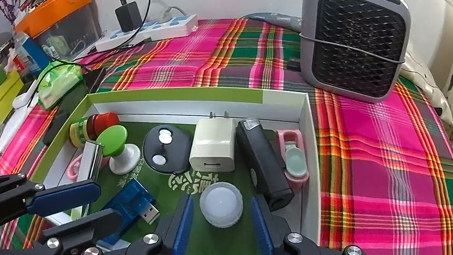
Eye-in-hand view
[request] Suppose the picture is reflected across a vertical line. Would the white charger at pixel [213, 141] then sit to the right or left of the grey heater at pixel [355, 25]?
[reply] Right
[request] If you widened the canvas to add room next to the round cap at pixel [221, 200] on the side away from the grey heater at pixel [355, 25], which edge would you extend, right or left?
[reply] Left
